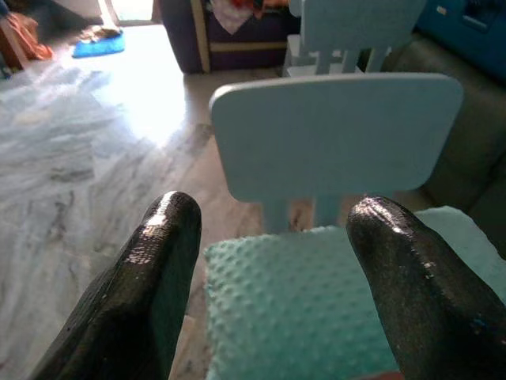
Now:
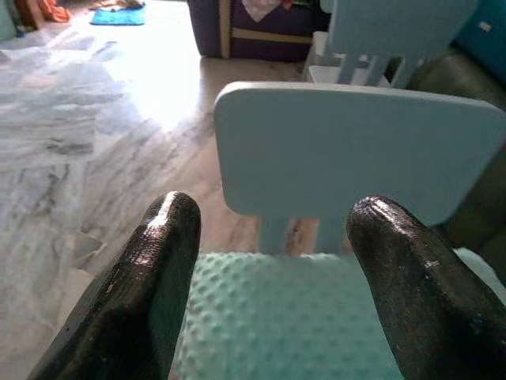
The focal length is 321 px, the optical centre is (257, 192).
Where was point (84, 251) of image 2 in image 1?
[99, 268]
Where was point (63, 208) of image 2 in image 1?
[74, 232]
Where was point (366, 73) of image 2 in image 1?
[340, 67]
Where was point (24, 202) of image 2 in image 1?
[35, 231]
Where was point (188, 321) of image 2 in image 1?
[213, 297]
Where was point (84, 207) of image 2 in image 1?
[94, 228]
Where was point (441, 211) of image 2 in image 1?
[420, 175]
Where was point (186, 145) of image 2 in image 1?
[182, 158]
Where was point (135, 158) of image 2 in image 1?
[135, 177]
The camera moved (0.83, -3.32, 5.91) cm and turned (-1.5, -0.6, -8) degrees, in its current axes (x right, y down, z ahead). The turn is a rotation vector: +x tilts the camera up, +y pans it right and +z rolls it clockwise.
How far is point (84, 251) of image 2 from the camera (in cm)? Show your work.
In image 1: (99, 268)
Lens distortion: small
Corrected for the turn = (99, 268) rotated by (1.5, 0.6, 8) degrees = (96, 237)
Disparity in y = 237 - 251 = -14 px
Pixels from centre = 237 - 192 = 45 px
Depth = (focal length * move down - pixels from centre * move ahead) / disparity = (321 * (-3.32) - 45 * 5.91) / (-14) = (-1065.72 - 265.95) / (-14) = -1331.67 / (-14) = 95.1 cm
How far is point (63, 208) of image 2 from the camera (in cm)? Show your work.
In image 1: (74, 232)
Lens distortion: small
Corrected for the turn = (74, 232) rotated by (1.5, 0.6, 8) degrees = (76, 198)
Disparity in x = 76 - 63 = 13 px
Pixels from centre = 76 - 257 = -181 px
Depth = (focal length * move right - pixels from centre * move ahead) / disparity = (321 * 0.83 - (-181) * 5.91) / 13 = (266.43 - (-1069.71)) / 13 = 1336.14 / 13 = 102.8 cm
